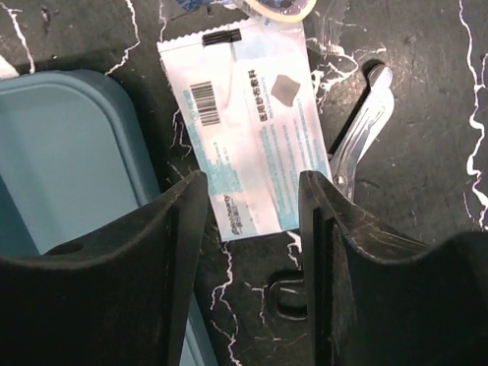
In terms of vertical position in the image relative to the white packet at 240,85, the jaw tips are further down.
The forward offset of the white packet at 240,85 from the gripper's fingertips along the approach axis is 0.04 meters.
